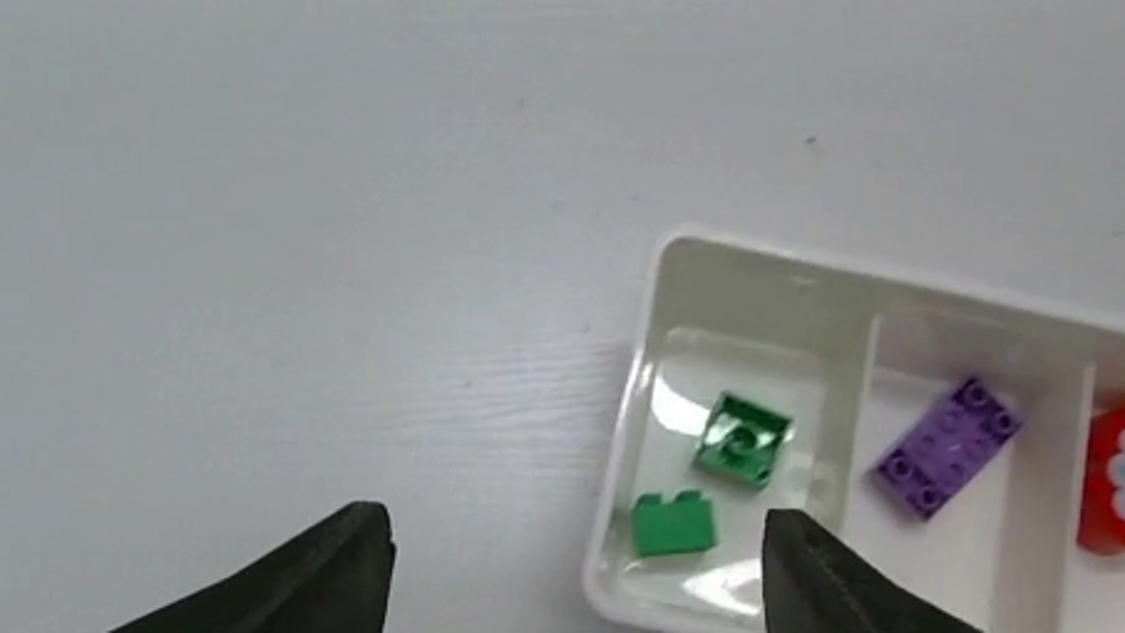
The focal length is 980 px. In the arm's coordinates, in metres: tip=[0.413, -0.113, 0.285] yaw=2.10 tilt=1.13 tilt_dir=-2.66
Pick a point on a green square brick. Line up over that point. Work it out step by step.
Green square brick: at (743, 435)
Spot straight below the gripper: (540, 610)
Error right in the picture ≈ 0.084 m
Error up in the picture ≈ 0.071 m
Picture right, in the arm's axes = (cos(yaw), sin(yaw)) = (cos(2.10), sin(2.10)) = (-0.505, 0.863)
Picture up, in the arm's axes = (-sin(yaw), cos(yaw)) = (-0.863, -0.505)
Move = error right × picture right + error up × picture up = 0.084 × (-0.505, 0.863) + 0.071 × (-0.863, -0.505) = (-0.104, 0.037) m
New position = tip + move = (0.413, -0.113) + (-0.104, 0.037) = (0.309, -0.076) m
Length of the move = √((-0.104)² + 0.037²) = 0.110 m
Lined up to begin with (within 0.02 m)? 0.110 ≥ 0.02, so no
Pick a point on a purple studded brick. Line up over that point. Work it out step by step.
Purple studded brick: at (959, 435)
Spot straight below the gripper: (540, 610)
Error right in the picture ≈ 0.175 m
Error up in the picture ≈ 0.071 m
Picture right, in the arm's axes = (cos(yaw), sin(yaw)) = (cos(2.10), sin(2.10)) = (-0.505, 0.863)
Picture up, in the arm's axes = (-sin(yaw), cos(yaw)) = (-0.863, -0.505)
Move = error right × picture right + error up × picture up = 0.175 × (-0.505, 0.863) + 0.071 × (-0.863, -0.505) = (-0.150, 0.115) m
New position = tip + move = (0.413, -0.113) + (-0.150, 0.115) = (0.263, 0.002) m
Length of the move = √((-0.150)² + 0.115²) = 0.189 m
Lined up to begin with (within 0.02 m)? 0.189 ≥ 0.02, so no
